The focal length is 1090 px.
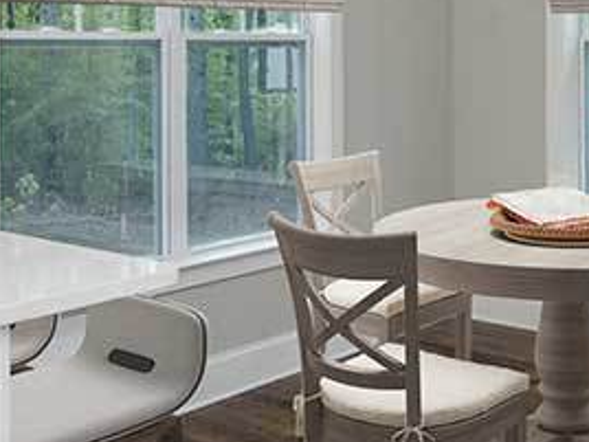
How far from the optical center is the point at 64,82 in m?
3.86

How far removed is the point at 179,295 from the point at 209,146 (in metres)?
0.62

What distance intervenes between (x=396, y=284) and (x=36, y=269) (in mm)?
858

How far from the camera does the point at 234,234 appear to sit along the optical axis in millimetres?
4527

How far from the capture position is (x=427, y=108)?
521 centimetres

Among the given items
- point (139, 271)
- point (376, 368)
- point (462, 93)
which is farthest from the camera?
point (462, 93)

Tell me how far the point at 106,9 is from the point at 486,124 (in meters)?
2.07

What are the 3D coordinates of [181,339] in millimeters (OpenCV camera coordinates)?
(-199, 212, 2039)

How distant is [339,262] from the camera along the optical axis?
2.42 metres

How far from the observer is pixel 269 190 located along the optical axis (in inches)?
182

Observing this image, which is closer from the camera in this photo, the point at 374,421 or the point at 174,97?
the point at 374,421

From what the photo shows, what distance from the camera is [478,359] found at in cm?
464

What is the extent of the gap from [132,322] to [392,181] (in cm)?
307

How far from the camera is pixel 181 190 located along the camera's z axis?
14.0ft

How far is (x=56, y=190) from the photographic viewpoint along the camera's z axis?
3.89 m

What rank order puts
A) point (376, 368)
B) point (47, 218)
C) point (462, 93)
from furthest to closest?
point (462, 93)
point (47, 218)
point (376, 368)

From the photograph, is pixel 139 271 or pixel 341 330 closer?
pixel 139 271

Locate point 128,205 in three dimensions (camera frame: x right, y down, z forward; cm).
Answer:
(-60, -6, 414)

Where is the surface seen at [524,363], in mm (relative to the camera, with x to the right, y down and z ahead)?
(970, 603, 4580)

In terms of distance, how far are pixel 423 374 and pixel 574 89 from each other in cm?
259

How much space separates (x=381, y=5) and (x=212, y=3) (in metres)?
1.07

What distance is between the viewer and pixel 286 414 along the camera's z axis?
4104mm

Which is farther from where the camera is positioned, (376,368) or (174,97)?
(174,97)
